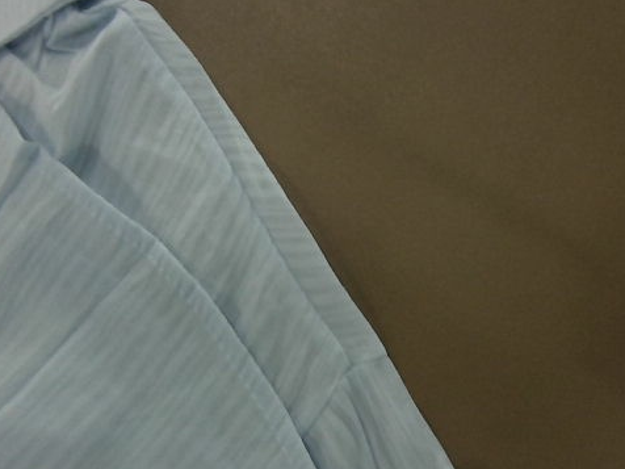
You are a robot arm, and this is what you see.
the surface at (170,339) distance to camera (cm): 19.8
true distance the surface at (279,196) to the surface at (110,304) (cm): 6.7
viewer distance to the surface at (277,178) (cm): 19.9
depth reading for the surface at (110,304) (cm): 20.3
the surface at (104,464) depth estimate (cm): 19.7
